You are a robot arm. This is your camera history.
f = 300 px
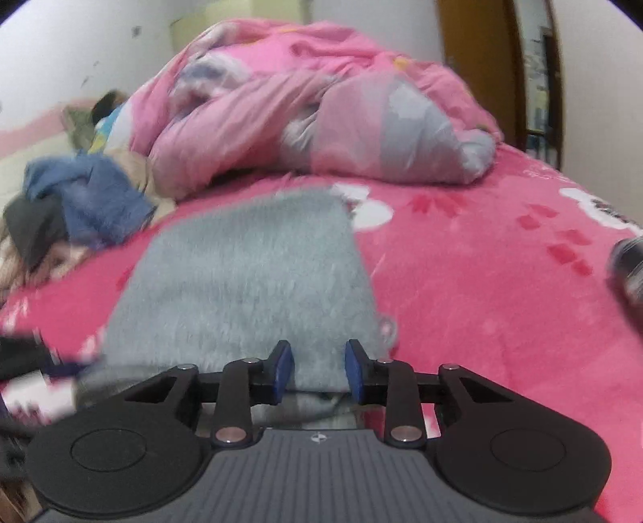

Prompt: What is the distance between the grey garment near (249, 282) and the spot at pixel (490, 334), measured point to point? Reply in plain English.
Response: Straight-line distance, the grey garment near (249, 282) to the spot at pixel (490, 334): 18.0 cm.

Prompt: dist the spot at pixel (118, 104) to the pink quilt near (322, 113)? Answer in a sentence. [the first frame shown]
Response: As the crow flies, the spot at pixel (118, 104) to the pink quilt near (322, 113) is 108.7 cm.

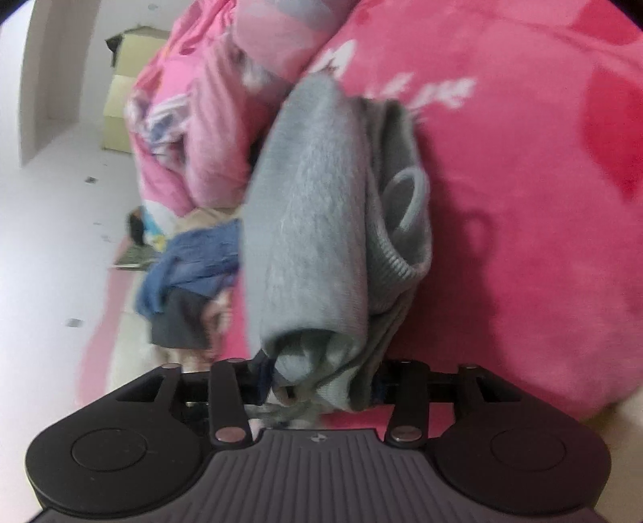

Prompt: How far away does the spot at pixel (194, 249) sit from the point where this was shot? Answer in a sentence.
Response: The estimated depth of the spot at pixel (194, 249) from the camera is 78.0 cm.

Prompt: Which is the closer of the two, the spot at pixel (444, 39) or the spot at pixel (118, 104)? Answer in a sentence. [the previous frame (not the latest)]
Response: Of the spot at pixel (444, 39) and the spot at pixel (118, 104), the lower depth value goes to the spot at pixel (118, 104).

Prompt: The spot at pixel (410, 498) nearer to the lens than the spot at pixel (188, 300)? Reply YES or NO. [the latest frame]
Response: YES

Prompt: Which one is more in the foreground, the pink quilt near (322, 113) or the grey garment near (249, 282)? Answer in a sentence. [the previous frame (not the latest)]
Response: Looking at the pink quilt near (322, 113) and the grey garment near (249, 282), what sits nearer the lens is the grey garment.

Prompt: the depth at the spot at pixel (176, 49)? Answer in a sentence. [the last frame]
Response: The z-distance from the camera to the spot at pixel (176, 49) is 70.4 cm.

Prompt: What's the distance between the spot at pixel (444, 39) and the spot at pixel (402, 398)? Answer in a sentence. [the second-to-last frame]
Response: The segment joining the spot at pixel (444, 39) and the spot at pixel (402, 398) has a length of 228.0 cm.

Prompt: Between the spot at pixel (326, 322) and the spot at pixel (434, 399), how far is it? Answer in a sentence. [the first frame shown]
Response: The actual distance between the spot at pixel (434, 399) and the spot at pixel (326, 322) is close to 7.4 cm.

